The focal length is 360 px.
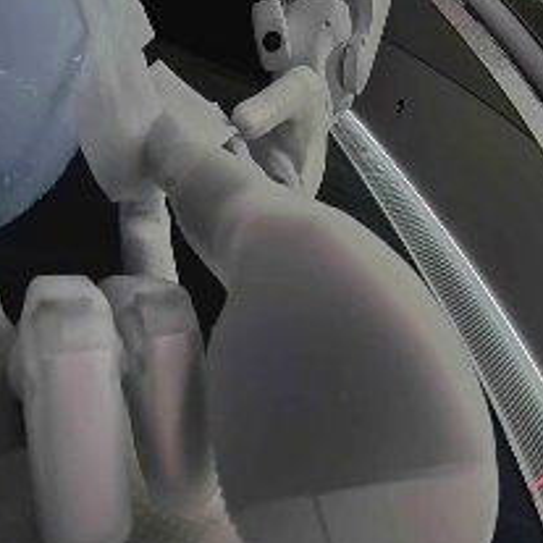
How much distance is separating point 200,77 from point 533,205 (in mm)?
1762

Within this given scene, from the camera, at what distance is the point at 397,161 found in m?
1.891

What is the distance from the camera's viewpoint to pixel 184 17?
2.010 metres

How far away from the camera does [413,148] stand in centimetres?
179.7

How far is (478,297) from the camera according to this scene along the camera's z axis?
1.418m

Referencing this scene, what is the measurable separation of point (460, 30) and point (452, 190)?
1192mm

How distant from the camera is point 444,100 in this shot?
1.631 metres

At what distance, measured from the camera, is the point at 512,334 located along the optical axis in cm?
126.6

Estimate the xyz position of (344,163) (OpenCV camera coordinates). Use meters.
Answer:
(0.460, -0.522, 2.117)

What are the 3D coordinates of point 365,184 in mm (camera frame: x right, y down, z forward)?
(571, -406, 2061)

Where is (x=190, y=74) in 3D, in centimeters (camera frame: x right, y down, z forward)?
(-44.8, -90.3, 184.5)

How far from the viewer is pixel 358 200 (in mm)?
1851

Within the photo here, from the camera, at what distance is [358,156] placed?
2.166m

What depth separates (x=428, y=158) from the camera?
1.705 meters
